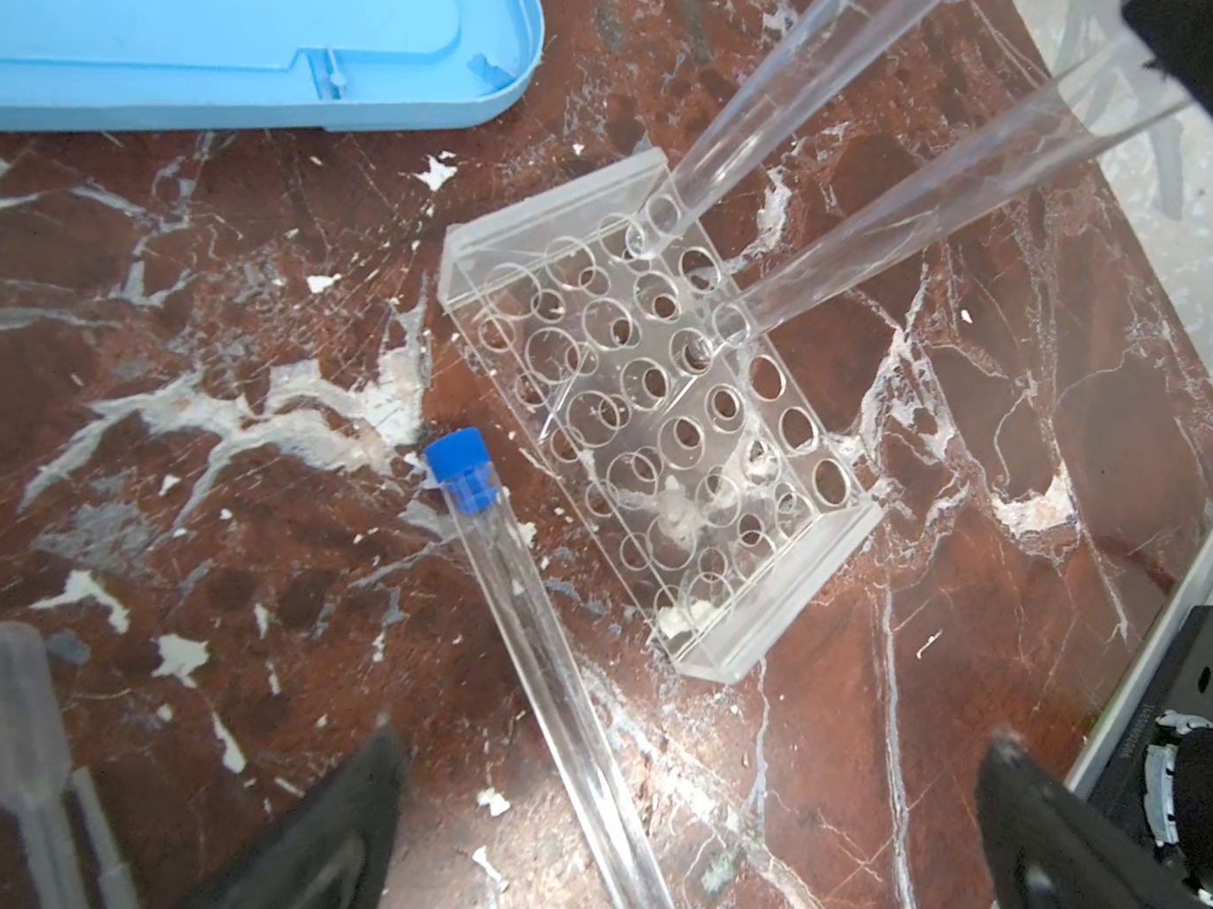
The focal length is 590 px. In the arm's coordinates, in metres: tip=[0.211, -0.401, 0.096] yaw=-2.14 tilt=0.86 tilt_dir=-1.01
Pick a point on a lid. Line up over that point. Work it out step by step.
Lid: pixel (166, 17)
Going straight down, the gripper lands at: (547, 716)
Gap right in the picture: about -0.115 m
Gap up in the picture: about 0.172 m
Picture right, in the arm's axes = (cos(yaw), sin(yaw)) = (cos(-2.14), sin(-2.14)) = (-0.539, -0.842)
Picture up, in the arm's axes = (-sin(yaw), cos(yaw)) = (0.842, -0.539)
Move = gap right * picture right + gap up * picture up = -0.115 * (-0.539, -0.842) + 0.172 * (0.842, -0.539) = (0.207, 0.004) m
New position = tip + move = (0.211, -0.401) + (0.207, 0.004) = (0.418, -0.397) m
Distance to move = sqrt(0.207^2 + 0.004^2) = 0.207 m
Already lined up (within 0.02 m)? 0.207 >= 0.02, so no
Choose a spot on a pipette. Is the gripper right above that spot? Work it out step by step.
Pipette: pixel (17, 737)
Going straight down, the gripper lands at: (547, 716)
Gap right in the picture: about -0.108 m
Gap up in the picture: about 0.004 m
Picture right, in the arm's axes = (cos(yaw), sin(yaw)) = (cos(-2.14), sin(-2.14)) = (-0.539, -0.842)
Picture up, in the arm's axes = (-sin(yaw), cos(yaw)) = (0.842, -0.539)
Move = gap right * picture right + gap up * picture up = -0.108 * (-0.539, -0.842) + 0.004 * (0.842, -0.539) = (0.062, 0.089) m
New position = tip + move = (0.211, -0.401) + (0.062, 0.089) = (0.273, -0.312) m
Distance to move = sqrt(0.062^2 + 0.089^2) = 0.108 m
Lined up (within 0.02 m)? 0.108 >= 0.02, so no
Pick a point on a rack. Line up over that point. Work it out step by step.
Rack: pixel (648, 409)
Going straight down, the gripper lands at: (547, 716)
Gap right in the picture: about 0.029 m
Gap up in the picture: about 0.090 m
Picture right, in the arm's axes = (cos(yaw), sin(yaw)) = (cos(-2.14), sin(-2.14)) = (-0.539, -0.842)
Picture up, in the arm's axes = (-sin(yaw), cos(yaw)) = (0.842, -0.539)
Move = gap right * picture right + gap up * picture up = 0.029 * (-0.539, -0.842) + 0.090 * (0.842, -0.539) = (0.060, -0.073) m
New position = tip + move = (0.211, -0.401) + (0.060, -0.073) = (0.271, -0.474) m
Distance to move = sqrt(0.060^2 + (-0.073)^2) = 0.094 m
Already lined up (within 0.02 m)? 0.094 >= 0.02, so no
